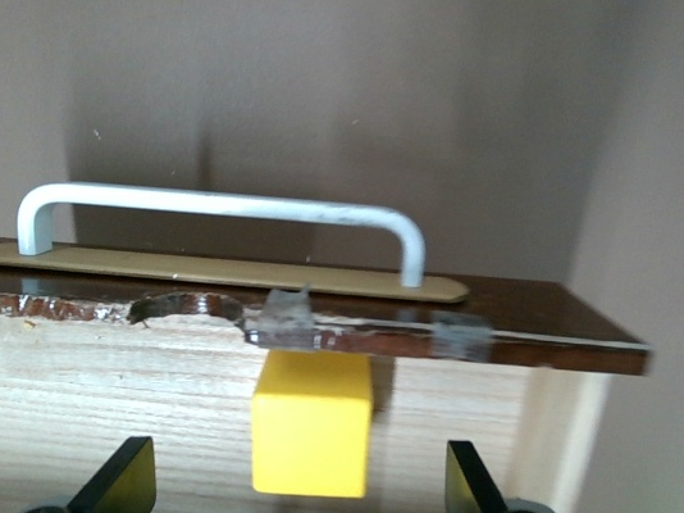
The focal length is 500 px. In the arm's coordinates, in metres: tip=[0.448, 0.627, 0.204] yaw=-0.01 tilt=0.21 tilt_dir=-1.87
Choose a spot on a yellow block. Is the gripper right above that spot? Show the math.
Yellow block: at (313, 396)
Going straight down, the gripper lands at: (337, 263)
Gap right in the image ≈ -0.001 m
Gap up in the image ≈ -0.008 m
Image right, in the arm's axes = (cos(yaw), sin(yaw)) = (cos(-0.01), sin(-0.01)) = (1.000, -0.010)
Image up, in the arm's axes = (-sin(yaw), cos(yaw)) = (0.010, 1.000)
Move = gap right × image right + gap up × image up = -0.001 × (1.000, -0.010) + (-0.008) × (0.010, 1.000) = (-0.001, -0.008) m
Goal = tip + move = (0.448, 0.627) + (-0.001, -0.008) = (0.447, 0.619) m
Distance to move = √((-0.001)² + (-0.008)²) = 0.008 m
Lined up (within 0.02 m)? 0.008 < 0.02, so yes
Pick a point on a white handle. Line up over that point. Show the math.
White handle: at (40, 201)
Going straight down, the gripper lands at: (337, 263)
Gap right in the image ≈ -0.113 m
Gap up in the image ≈ 0.073 m
Image right, in the arm's axes = (cos(yaw), sin(yaw)) = (cos(-0.01), sin(-0.01)) = (1.000, -0.010)
Image up, in the arm's axes = (-sin(yaw), cos(yaw)) = (0.010, 1.000)
Move = gap right × image right + gap up × image up = -0.113 × (1.000, -0.010) + 0.073 × (0.010, 1.000) = (-0.112, 0.074) m
Goal = tip + move = (0.448, 0.627) + (-0.112, 0.074) = (0.336, 0.701) m
Distance to move = √((-0.112)² + 0.074²) = 0.134 m
Lined up before the move (within 0.02 m)? 0.134 ≥ 0.02, so no
